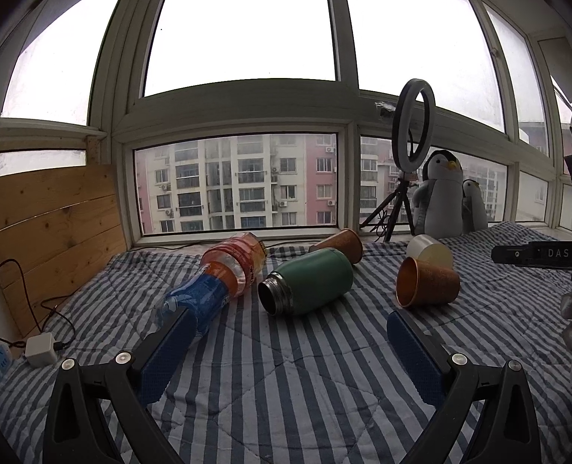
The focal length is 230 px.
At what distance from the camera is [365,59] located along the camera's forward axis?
21.72 inches

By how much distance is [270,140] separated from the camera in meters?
0.63

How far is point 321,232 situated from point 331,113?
13.32 inches

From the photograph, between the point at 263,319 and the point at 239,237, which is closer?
the point at 263,319

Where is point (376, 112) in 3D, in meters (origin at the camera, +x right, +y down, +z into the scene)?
(0.256, -0.346, 0.562)

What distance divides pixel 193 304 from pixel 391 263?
1.251 feet

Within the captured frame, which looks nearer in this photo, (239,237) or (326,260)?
(326,260)

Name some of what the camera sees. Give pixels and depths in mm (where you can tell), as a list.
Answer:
- green flask (306, 281): 279 mm
- patterned brown paper cup (428, 287): 255 mm
- cream cup (430, 249): 331 mm
- wooden board (55, 228)

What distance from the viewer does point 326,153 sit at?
25.60 inches

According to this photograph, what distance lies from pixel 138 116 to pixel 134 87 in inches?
4.35

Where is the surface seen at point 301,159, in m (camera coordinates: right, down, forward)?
(0.045, -0.210, 0.652)

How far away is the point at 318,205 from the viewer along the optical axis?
695 millimetres

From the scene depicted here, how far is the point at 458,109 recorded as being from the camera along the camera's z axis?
0.62m

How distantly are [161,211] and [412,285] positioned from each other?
0.70 metres

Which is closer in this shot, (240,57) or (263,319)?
(263,319)

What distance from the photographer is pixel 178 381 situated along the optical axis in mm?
172

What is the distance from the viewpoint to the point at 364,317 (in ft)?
0.91

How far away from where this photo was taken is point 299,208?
0.69 m
